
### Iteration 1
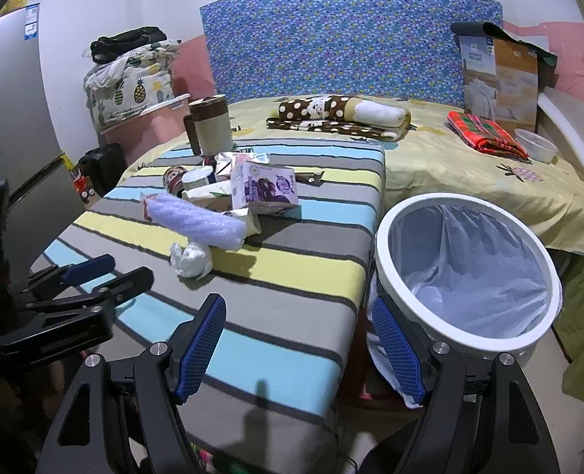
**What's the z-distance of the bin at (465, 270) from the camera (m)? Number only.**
0.327

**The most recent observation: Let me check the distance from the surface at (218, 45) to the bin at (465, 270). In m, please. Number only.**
1.823


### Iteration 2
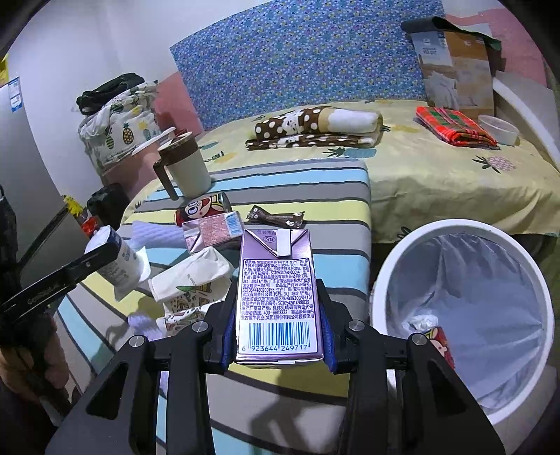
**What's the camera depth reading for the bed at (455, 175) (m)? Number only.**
0.387

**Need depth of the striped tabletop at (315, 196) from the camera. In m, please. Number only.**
0.332

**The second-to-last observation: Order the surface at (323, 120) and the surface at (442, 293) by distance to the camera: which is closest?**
surface at (442, 293)


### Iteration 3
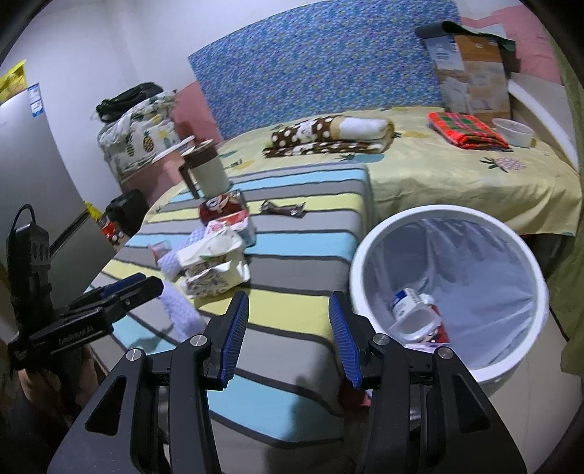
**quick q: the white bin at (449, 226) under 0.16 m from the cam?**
no

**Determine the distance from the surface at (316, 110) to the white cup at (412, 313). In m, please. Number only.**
1.434


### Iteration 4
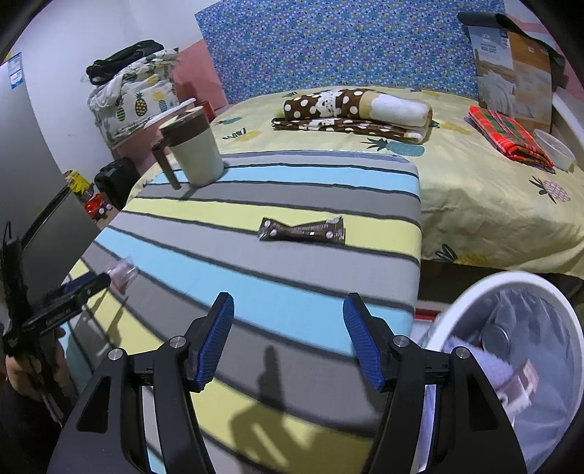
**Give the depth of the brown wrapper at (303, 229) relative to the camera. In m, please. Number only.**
0.234

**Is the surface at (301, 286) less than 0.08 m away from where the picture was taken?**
no

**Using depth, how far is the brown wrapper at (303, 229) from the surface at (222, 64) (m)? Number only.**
1.547

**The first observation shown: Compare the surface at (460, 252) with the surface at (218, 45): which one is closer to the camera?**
surface at (460, 252)

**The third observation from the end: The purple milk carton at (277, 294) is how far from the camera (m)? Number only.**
0.096

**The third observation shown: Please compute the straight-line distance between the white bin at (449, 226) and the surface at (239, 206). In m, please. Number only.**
0.342

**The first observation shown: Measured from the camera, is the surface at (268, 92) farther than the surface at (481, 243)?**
yes

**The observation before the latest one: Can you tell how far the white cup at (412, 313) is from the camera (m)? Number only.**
0.244

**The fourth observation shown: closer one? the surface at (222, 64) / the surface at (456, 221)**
surface at (456, 221)

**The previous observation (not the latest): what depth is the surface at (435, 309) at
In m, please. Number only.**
0.294

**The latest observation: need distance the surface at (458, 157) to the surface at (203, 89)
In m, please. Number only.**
1.627

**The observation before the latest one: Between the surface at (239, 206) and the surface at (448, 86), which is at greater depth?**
surface at (448, 86)

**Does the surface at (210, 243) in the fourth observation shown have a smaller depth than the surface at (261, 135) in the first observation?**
yes

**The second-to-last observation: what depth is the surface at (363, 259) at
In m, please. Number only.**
0.238

